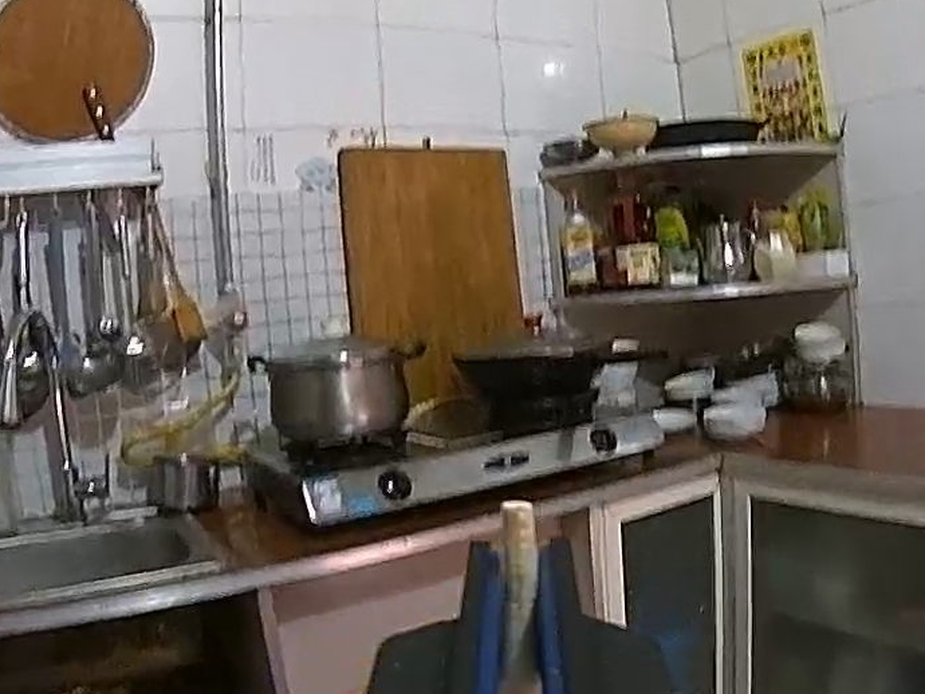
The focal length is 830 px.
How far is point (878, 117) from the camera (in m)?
1.769
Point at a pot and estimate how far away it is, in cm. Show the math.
Pixel: (335, 389)
Edges: (271, 402), (405, 379)
Apparent span = √((405 − 271)² + (402 − 379)²) = 136 px
Actual span ≈ 23.2 cm
Distance = focal length × actual span ÷ apparent span = 830 × 23.2 ÷ 136 = 141.6 cm
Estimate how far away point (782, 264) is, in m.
1.848
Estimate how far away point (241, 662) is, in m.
1.139
